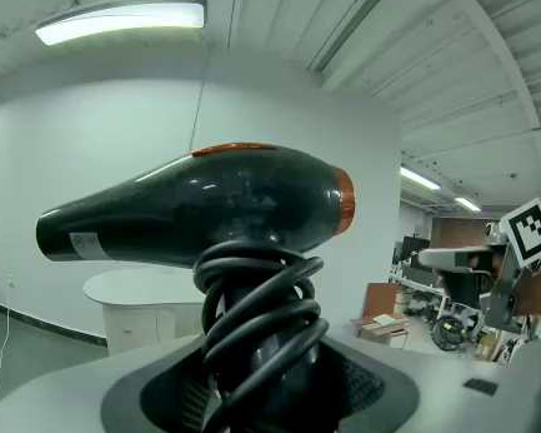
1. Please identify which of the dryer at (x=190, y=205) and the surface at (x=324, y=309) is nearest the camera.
the dryer at (x=190, y=205)
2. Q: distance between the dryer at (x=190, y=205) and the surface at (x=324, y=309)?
1.68 metres
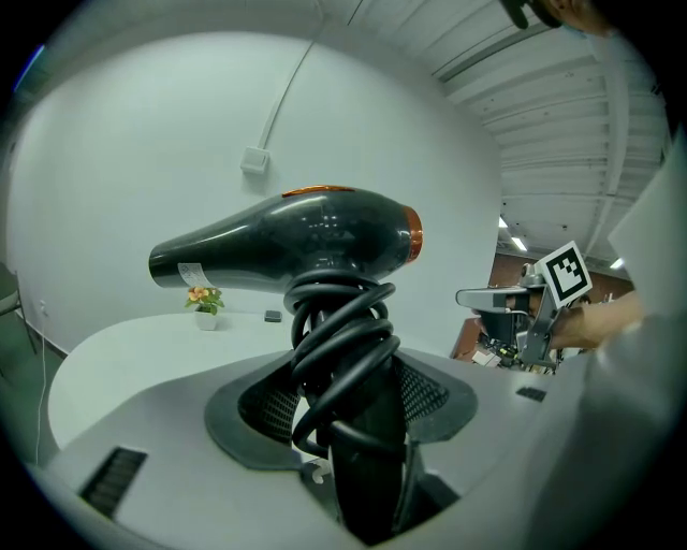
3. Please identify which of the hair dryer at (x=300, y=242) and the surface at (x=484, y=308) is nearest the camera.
the hair dryer at (x=300, y=242)
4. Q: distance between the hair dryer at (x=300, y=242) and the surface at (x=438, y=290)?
1.10 metres
